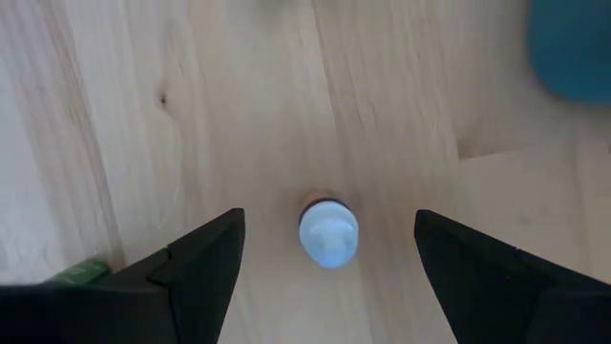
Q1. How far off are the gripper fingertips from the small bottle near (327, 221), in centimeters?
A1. Looks like 2.2 cm.

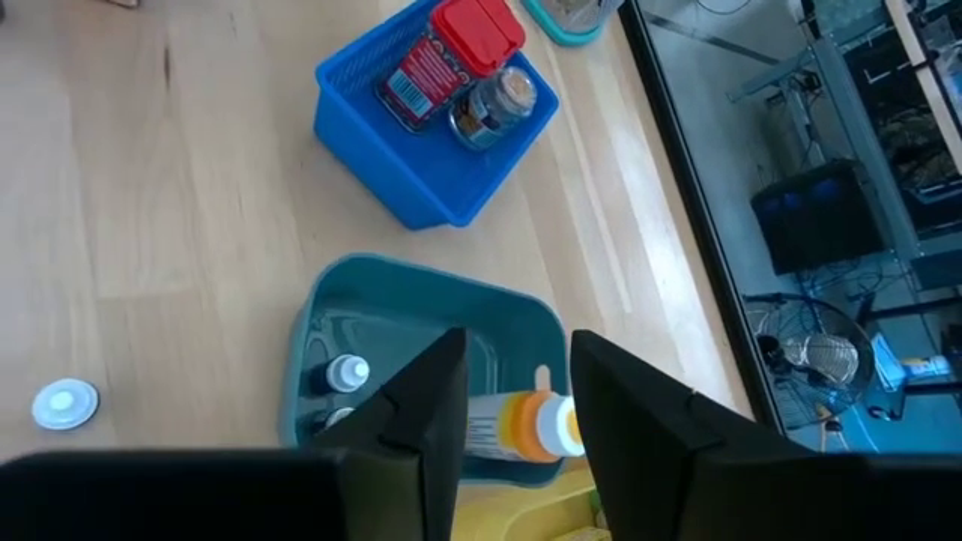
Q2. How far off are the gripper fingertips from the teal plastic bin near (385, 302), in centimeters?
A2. Looks like 17.9 cm.

